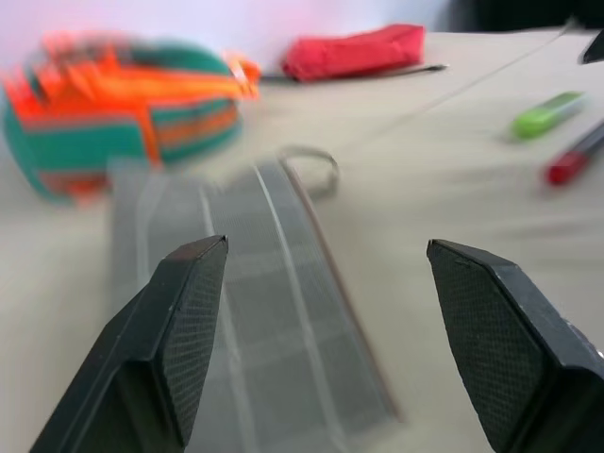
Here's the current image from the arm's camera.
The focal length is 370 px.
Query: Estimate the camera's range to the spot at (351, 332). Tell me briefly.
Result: It's roughly 178 mm from the lens.
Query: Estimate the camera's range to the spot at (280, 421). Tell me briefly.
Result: It's roughly 154 mm from the lens.
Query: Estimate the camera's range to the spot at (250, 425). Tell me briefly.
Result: It's roughly 153 mm from the lens.
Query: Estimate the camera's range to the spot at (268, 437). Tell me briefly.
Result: It's roughly 149 mm from the lens.
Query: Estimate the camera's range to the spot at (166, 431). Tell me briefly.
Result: It's roughly 64 mm from the lens.
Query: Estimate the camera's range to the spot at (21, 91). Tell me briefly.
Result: It's roughly 342 mm from the lens.
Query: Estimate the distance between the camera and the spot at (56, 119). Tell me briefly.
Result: About 335 mm from the camera.
